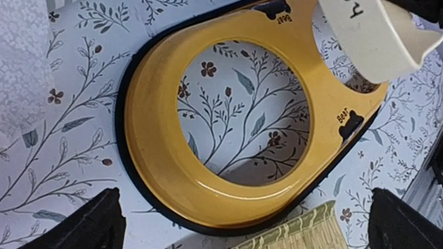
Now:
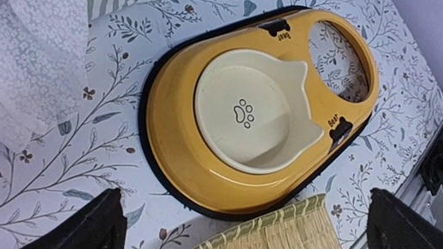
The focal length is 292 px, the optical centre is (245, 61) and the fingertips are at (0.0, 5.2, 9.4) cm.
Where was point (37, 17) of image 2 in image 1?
out of view
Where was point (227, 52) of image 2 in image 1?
[218, 39]
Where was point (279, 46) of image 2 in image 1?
[278, 30]
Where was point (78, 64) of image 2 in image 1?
[36, 64]
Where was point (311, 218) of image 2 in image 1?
[320, 230]
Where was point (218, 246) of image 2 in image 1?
out of view
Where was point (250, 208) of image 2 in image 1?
[251, 221]
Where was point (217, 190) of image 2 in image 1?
[211, 204]
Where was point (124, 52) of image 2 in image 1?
[97, 45]
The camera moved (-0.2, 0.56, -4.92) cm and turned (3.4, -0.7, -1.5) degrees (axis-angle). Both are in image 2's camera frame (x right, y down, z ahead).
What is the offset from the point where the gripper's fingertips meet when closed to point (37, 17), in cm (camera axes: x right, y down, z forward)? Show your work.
In image 1: out of view, so can't triangulate
Depth: about 17.8 cm
Right of the camera: about -15.5 cm
Down from the camera: about -3.3 cm
Offset = (right, down, depth) - fingertips = (-15.5, -3.3, 17.8) - (0.0, 5.2, 9.4) = (-15.5, -8.5, 8.4) cm
Would the fingertips close on that exact spot? no
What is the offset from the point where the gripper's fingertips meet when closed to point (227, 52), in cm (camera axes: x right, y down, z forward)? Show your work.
In image 1: (218, 39)
Lens distortion: small
Corrected for the turn = (218, 39) rotated by (-3.4, 0.7, 1.5) degrees = (222, 56)
Disparity in x = 222 - 227 = -5 px, too small to triangulate
Depth: about 29.2 cm
Right of the camera = (x - centre x) * depth / focal length = (227 - 245) * 29.2 / 292 = -1.8 cm
Down from the camera = (y - centre y) * depth / focal length = (52 - 61) * 29.2 / 292 = -0.9 cm
Offset = (right, down, depth) - fingertips = (-1.8, -0.9, 29.2) - (0.0, 5.2, 9.4) = (-1.8, -6.1, 19.8) cm
Would the fingertips close on that exact spot? no
